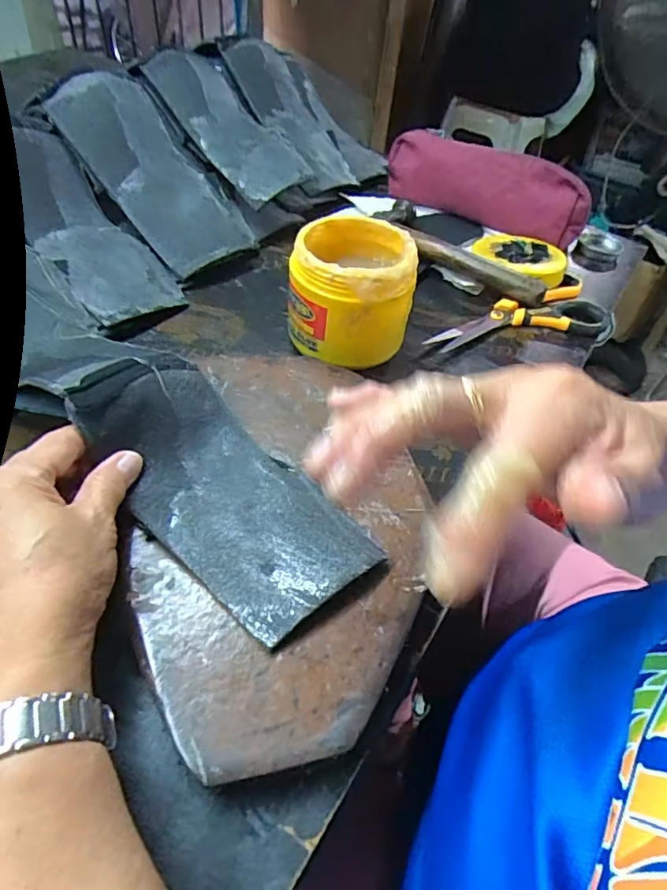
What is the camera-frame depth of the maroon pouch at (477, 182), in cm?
59.2
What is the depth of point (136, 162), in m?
0.470
